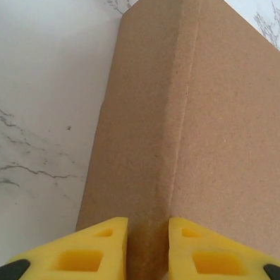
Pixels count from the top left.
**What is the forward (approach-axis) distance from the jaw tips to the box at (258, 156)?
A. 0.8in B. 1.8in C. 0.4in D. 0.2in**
B

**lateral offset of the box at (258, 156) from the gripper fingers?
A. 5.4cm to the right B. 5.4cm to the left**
A

